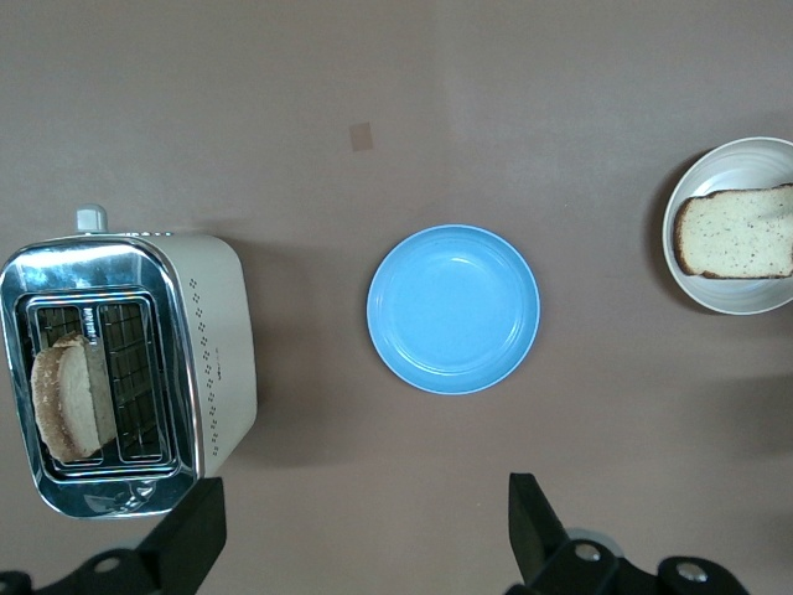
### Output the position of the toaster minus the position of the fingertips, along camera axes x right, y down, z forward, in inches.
[-7.6, -2.5, 9.0]

